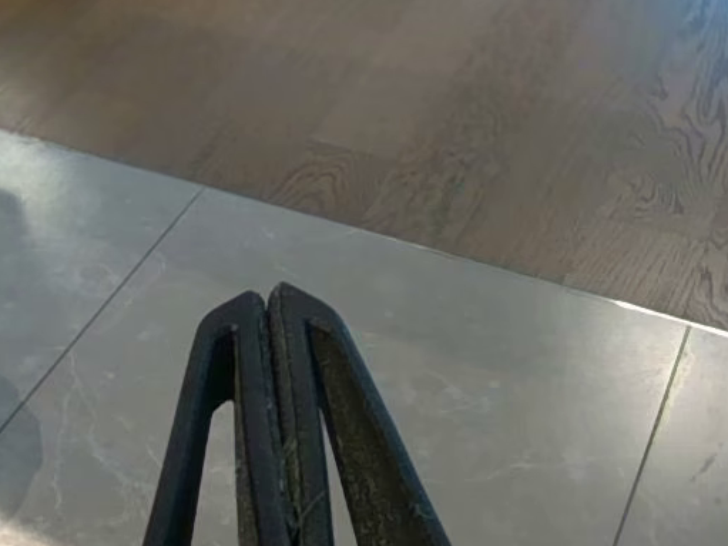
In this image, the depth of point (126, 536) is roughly 81.1 centimetres.
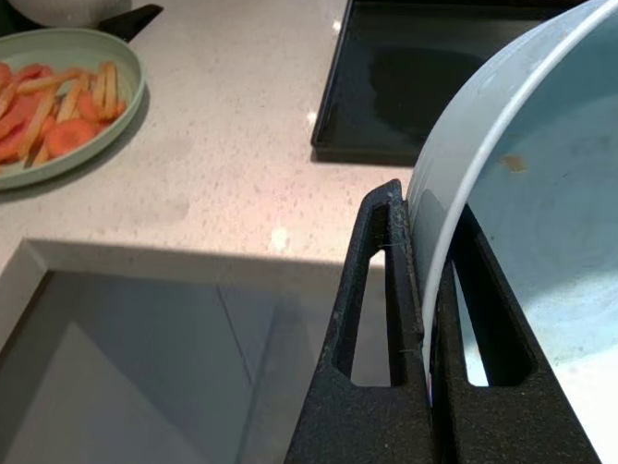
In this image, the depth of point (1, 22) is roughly 59.3 centimetres.
